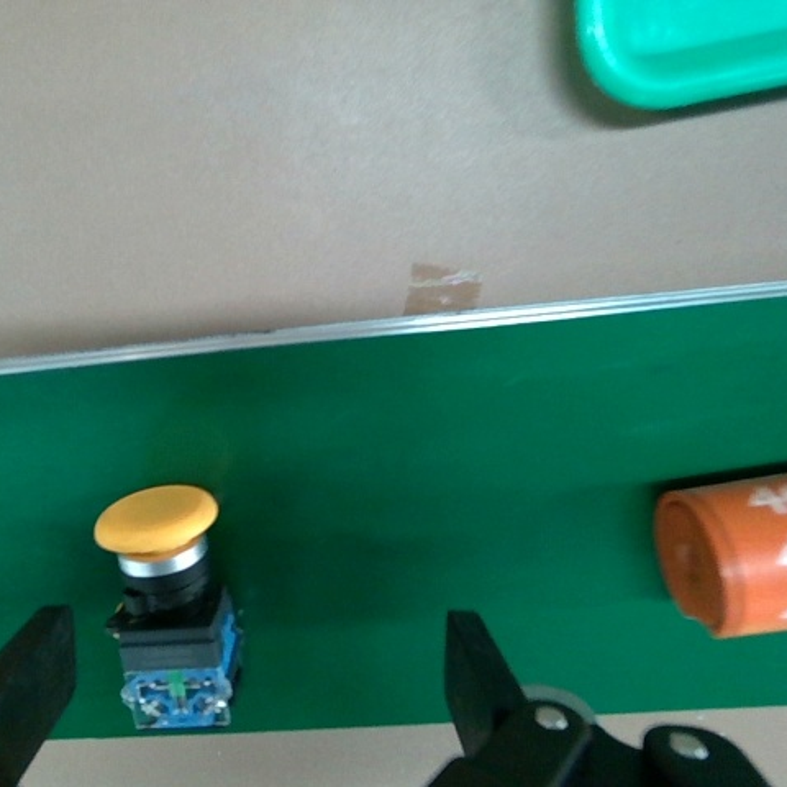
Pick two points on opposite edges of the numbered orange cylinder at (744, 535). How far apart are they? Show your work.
Real size ≈ 4.5 cm
Opposite edges: (738, 481), (757, 634)
Size in the image = √((757 − 738)² + (634 − 481)²) = 154 px
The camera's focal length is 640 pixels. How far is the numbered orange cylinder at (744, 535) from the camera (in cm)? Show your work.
Depth = focal length × real size / size in the image = 640 × 4.5 / 154 = 18.7 cm
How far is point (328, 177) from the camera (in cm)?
25.6
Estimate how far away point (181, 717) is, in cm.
20.2
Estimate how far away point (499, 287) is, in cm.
26.3
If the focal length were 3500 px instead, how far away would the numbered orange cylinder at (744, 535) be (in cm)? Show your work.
Depth = focal length × real size / size in the image = 3500 × 4.5 / 154 = 102.3 cm
